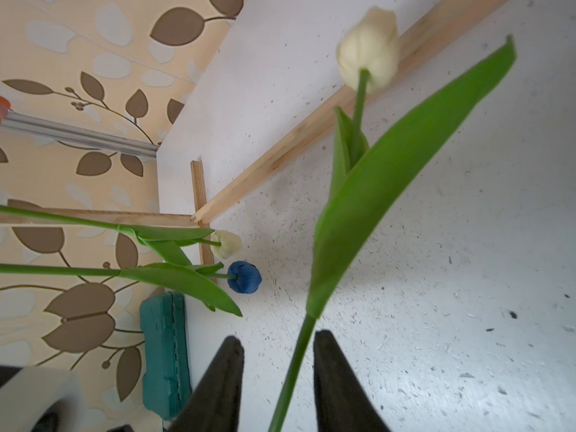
Looking through the camera, the stem seen at (308, 324) is about ten centimetres away.
